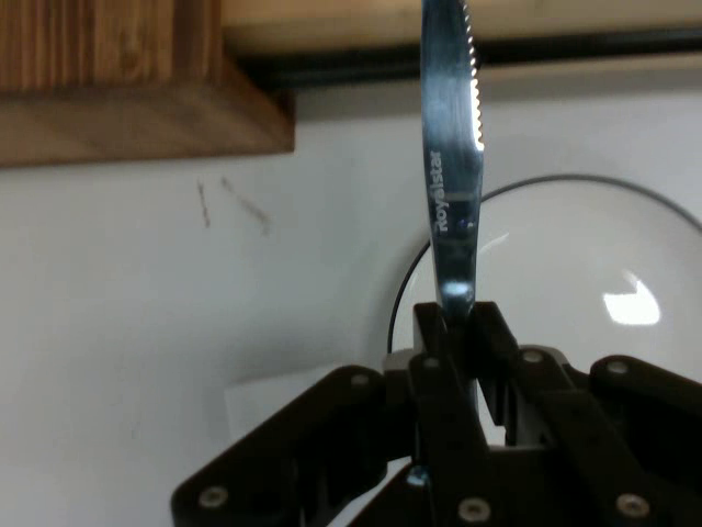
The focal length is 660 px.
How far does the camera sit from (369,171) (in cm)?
39.4

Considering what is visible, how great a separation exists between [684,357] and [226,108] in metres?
0.267

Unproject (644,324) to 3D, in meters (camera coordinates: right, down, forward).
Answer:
(0.157, 0.033, 0.360)

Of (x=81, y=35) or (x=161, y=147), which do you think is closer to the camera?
(x=81, y=35)

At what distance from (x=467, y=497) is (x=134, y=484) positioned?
35.6 cm

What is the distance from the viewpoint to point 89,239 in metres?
0.419

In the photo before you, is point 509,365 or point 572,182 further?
point 572,182

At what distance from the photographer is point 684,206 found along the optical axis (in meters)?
0.367

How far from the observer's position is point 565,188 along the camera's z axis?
354 mm

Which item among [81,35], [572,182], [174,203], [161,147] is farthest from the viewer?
[174,203]

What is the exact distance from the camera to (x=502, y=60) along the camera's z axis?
12.80 inches

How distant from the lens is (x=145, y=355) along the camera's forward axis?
40.8 centimetres

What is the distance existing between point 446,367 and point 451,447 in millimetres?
40

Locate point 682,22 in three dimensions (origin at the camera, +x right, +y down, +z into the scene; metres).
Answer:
(0.147, -0.107, 0.296)

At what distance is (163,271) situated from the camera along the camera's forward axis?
0.410m

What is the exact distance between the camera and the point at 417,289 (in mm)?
359

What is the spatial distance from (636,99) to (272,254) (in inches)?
8.88

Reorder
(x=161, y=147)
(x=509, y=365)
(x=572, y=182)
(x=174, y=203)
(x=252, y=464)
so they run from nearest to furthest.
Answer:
(x=252, y=464) < (x=509, y=365) < (x=572, y=182) < (x=161, y=147) < (x=174, y=203)

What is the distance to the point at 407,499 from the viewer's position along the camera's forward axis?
106mm

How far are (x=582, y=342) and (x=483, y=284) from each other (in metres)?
0.062

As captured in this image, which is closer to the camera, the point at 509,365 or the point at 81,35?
the point at 509,365

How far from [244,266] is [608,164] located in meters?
0.218

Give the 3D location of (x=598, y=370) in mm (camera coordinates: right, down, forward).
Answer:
(53, 23, 145)
